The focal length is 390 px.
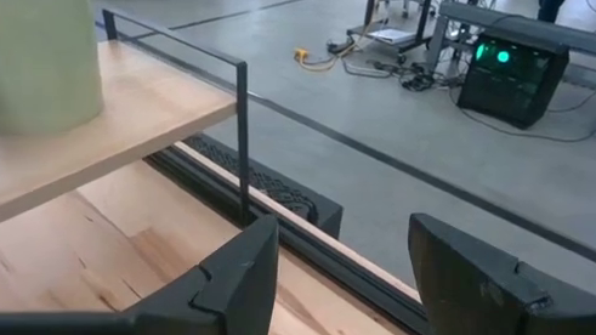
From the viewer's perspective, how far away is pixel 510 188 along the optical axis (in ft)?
6.246

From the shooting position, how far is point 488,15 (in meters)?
2.364

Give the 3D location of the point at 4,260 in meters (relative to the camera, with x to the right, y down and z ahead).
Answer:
(-0.266, 0.084, 0.361)

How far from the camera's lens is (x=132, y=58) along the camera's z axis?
0.388 meters

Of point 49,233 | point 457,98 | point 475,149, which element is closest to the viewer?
point 49,233

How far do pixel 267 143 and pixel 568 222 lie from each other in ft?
4.800

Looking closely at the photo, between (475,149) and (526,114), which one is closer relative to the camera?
(475,149)

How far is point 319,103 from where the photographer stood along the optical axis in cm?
247.9

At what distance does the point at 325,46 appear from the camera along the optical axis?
10.809 feet

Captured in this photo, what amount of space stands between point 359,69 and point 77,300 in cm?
281.8

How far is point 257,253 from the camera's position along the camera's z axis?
81 millimetres

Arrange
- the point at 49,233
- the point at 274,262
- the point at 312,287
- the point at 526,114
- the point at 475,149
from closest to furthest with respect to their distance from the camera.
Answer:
the point at 274,262
the point at 312,287
the point at 49,233
the point at 475,149
the point at 526,114

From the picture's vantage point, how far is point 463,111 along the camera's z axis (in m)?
2.522

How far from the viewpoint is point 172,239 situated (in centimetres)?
39.3

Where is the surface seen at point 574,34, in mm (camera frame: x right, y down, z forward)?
(1542, -740, 2135)

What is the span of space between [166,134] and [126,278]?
0.153 meters

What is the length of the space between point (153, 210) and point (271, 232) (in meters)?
0.365

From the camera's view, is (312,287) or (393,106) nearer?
(312,287)

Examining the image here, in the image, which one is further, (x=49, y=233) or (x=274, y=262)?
(x=49, y=233)

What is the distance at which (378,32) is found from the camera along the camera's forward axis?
10.624 ft

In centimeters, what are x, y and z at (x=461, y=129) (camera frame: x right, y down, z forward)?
(98.1, -22.9, 233.3)

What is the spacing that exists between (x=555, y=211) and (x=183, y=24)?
320.1 cm

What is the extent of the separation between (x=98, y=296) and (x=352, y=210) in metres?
1.436
